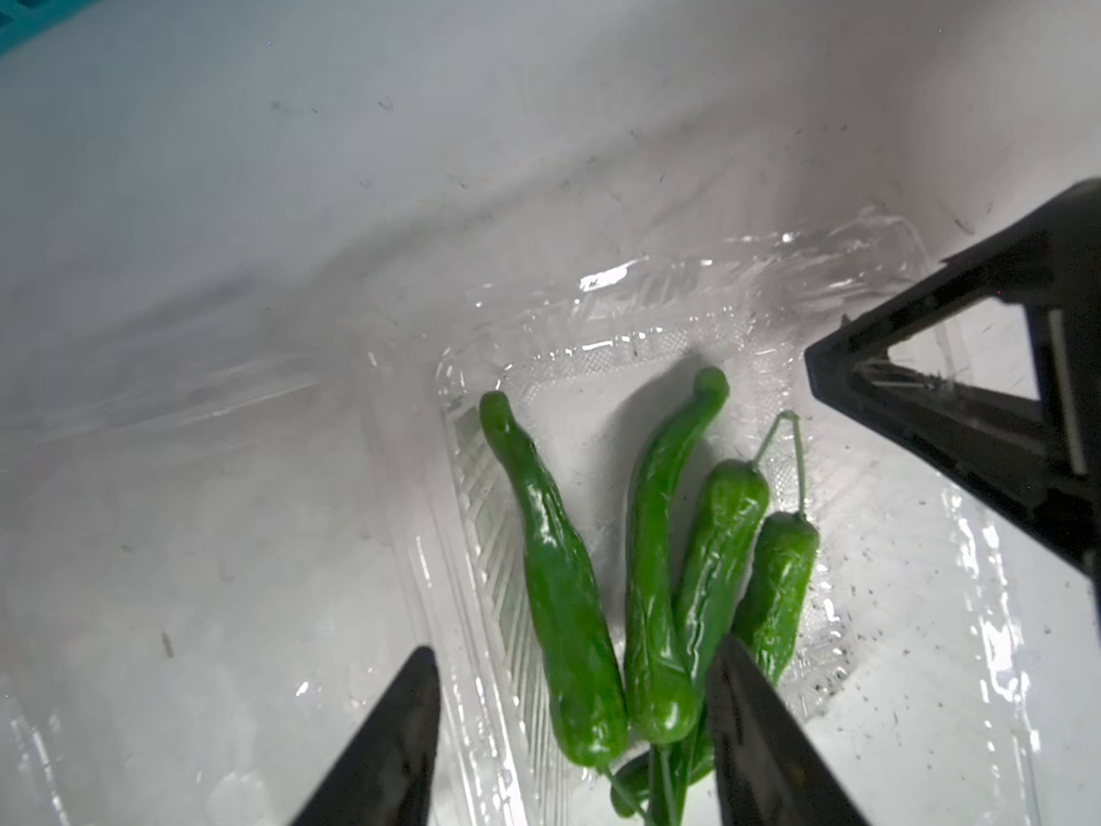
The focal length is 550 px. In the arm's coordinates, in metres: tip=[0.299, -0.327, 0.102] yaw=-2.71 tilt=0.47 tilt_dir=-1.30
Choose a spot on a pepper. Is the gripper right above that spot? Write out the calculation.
Pepper: at (561, 582)
Going straight down, the gripper lands at: (550, 549)
Error right in the image ≈ 0.003 m
Error up in the image ≈ -0.008 m
Image right, in the arm's axes = (cos(yaw), sin(yaw)) = (cos(-2.71), sin(-2.71)) = (-0.908, -0.418)
Image up, in the arm's axes = (-sin(yaw), cos(yaw)) = (0.418, -0.908)
Move = error right · image right + error up · image up = 0.003 · (-0.908, -0.418) + (-0.008) · (0.418, -0.908) = (-0.006, 0.006) m
Goal = tip + move = (0.299, -0.327) + (-0.006, 0.006) = (0.293, -0.321) m
Length of the move = √((-0.006)² + 0.006²) = 0.008 m
Lined up (within 0.02 m)? 0.008 < 0.02, so yes
